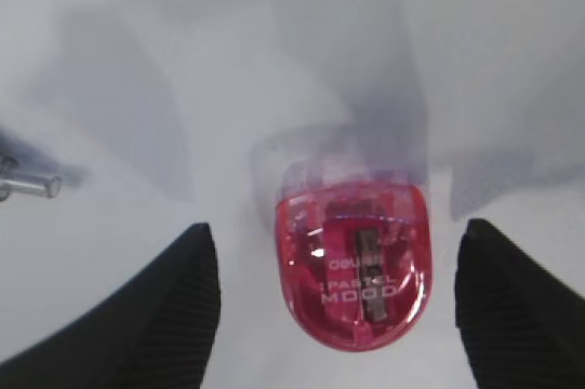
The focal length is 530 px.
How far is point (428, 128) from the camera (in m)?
0.131
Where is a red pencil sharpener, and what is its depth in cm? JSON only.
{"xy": [351, 238], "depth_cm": 12.3}
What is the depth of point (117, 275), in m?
0.142
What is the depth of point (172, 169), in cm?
13.3
